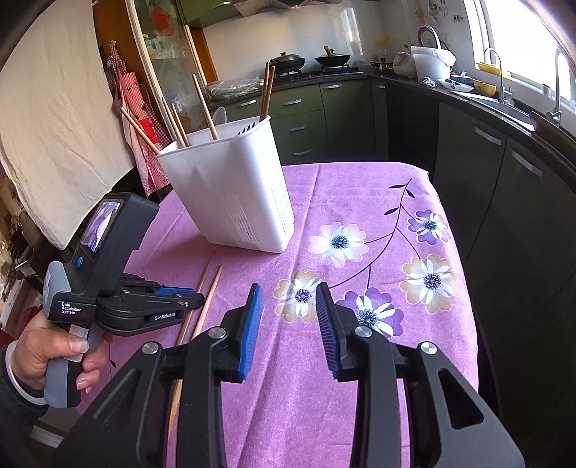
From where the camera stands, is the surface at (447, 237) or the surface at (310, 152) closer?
the surface at (447, 237)
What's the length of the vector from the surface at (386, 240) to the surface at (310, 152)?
167.3 centimeters
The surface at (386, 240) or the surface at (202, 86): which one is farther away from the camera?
the surface at (202, 86)
